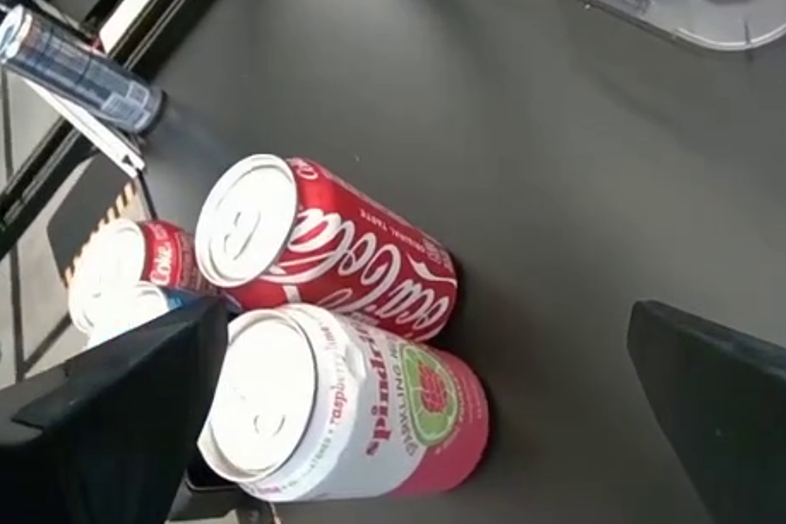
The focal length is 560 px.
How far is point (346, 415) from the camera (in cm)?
17.2
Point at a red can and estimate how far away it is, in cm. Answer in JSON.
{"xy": [300, 242], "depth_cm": 20.1}
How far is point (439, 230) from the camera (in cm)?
31.0
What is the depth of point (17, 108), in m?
3.21
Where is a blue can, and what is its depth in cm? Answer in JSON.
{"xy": [35, 47], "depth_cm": 45.5}
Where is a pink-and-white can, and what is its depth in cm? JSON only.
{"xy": [350, 415], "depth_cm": 17.3}
